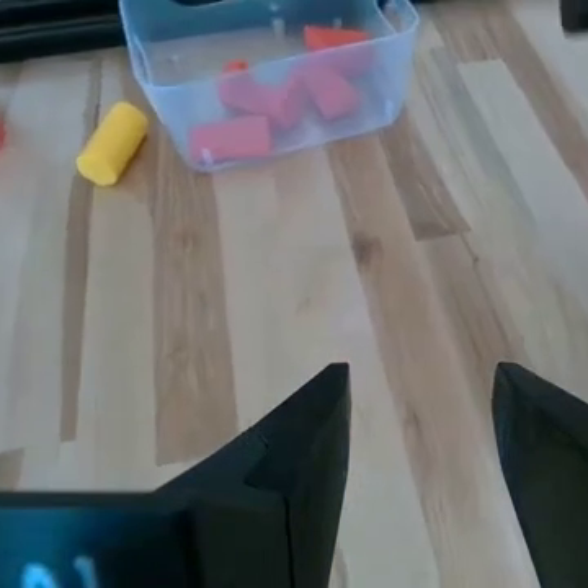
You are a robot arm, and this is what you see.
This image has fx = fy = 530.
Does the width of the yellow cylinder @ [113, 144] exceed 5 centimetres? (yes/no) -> no
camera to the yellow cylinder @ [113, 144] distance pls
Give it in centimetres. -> 38.8 centimetres
